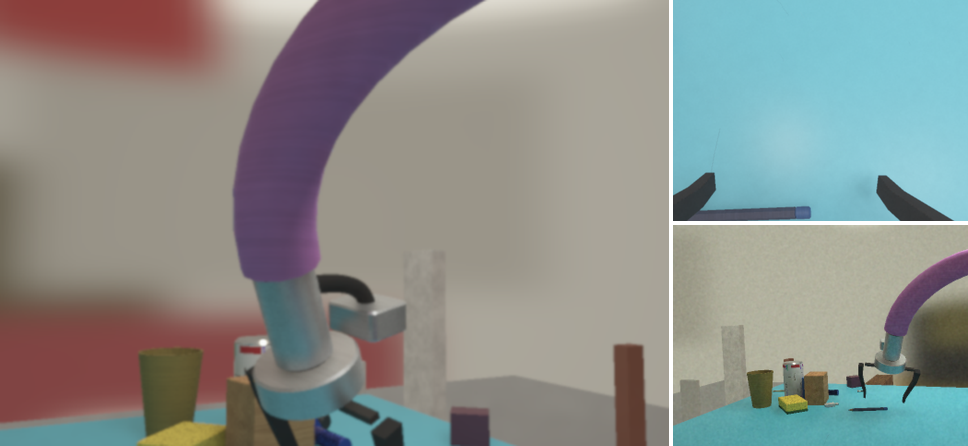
Who is nearer to the camera, pixel (917,59) or the pencil at (752,214)?
pencil at (752,214)
Distance of pixel (794,2) from the lens? (Unit: cm) A rough figure will do. Digits only.
19
How far does pixel (905,23) lie from the point of view of this shot? (Unit: cm) A rough figure will do. Digits only.
18
